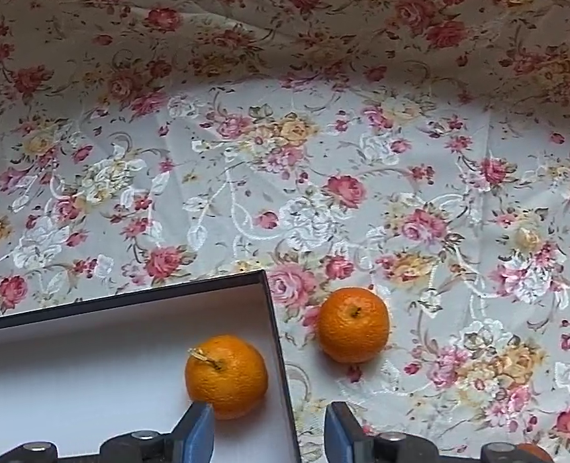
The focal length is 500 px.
the point at [5, 201] depth (centimeters): 35
the point at [439, 360] depth value (centimeters): 27
depth reading for the point at [37, 134] (centimeters): 37
the point at [165, 385] or the point at [83, 153] in front: point at [165, 385]
d(the point at [37, 134], the point at [5, 201]) (centimeters): 6
closest to lens, the point at [510, 401] or the point at [379, 446]: point at [379, 446]
